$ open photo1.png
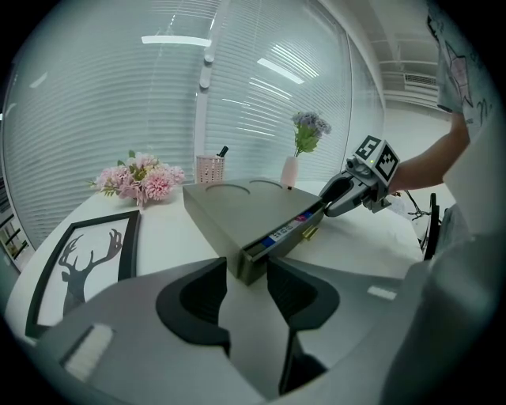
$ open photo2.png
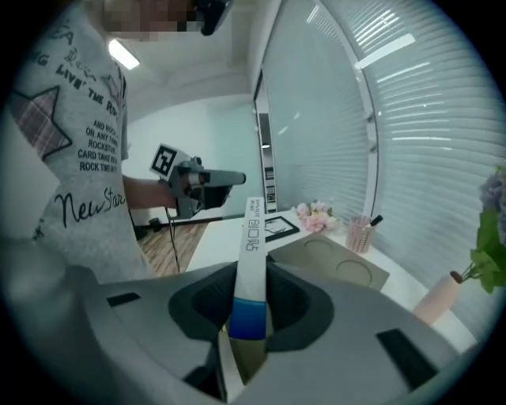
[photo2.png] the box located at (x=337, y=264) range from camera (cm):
22
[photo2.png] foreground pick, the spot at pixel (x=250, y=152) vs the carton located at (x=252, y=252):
carton located at (x=252, y=252)
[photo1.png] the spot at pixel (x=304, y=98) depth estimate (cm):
47
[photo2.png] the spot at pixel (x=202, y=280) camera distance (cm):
7
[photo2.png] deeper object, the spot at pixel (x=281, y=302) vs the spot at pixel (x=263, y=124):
spot at pixel (x=263, y=124)
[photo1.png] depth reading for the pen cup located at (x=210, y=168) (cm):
30
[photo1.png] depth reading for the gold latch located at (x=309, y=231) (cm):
18
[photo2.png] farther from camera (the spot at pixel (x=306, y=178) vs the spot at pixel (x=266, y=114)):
spot at pixel (x=266, y=114)
